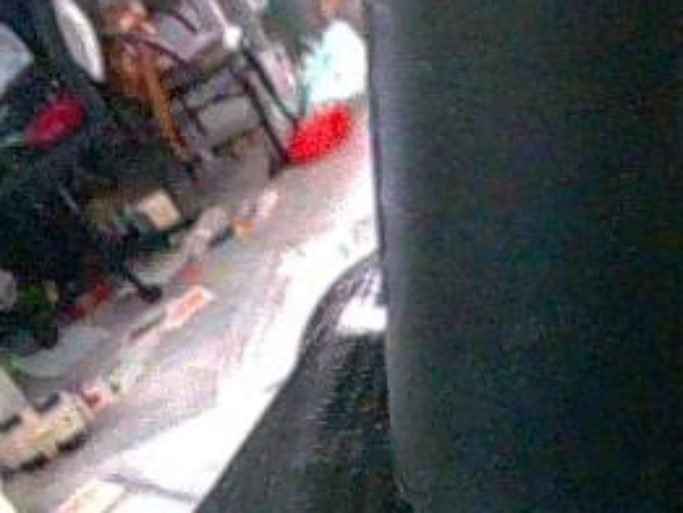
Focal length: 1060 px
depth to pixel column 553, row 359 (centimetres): 5.5
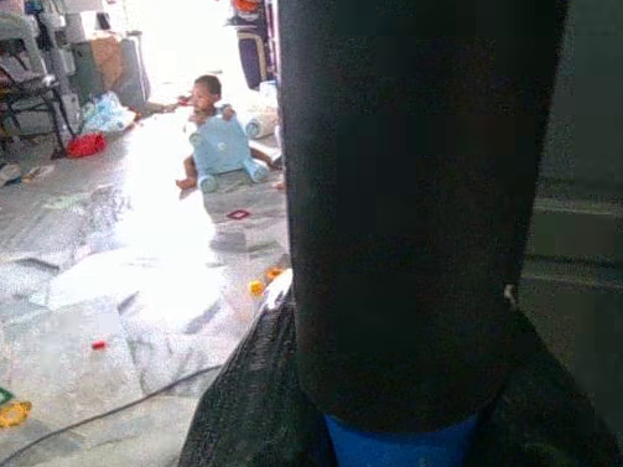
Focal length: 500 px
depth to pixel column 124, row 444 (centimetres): 113.6
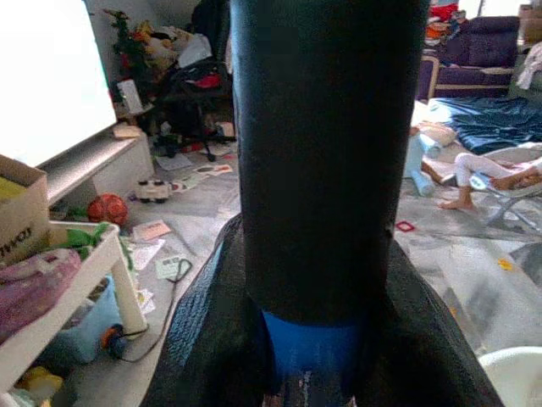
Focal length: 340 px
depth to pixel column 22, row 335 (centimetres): 68.1
